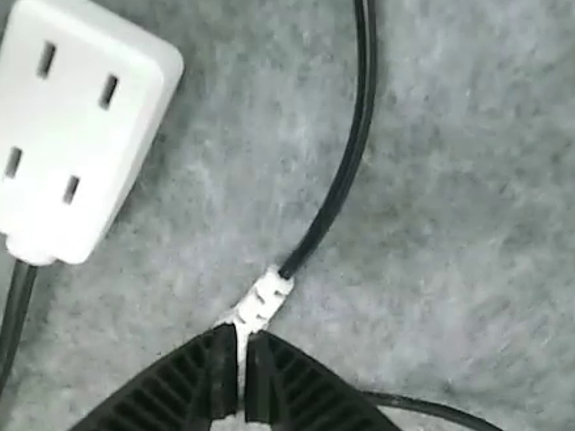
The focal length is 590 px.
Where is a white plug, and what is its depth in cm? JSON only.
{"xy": [83, 80], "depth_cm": 11.7}
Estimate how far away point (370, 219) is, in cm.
14.8
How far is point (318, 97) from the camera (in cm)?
13.4
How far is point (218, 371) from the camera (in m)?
0.111
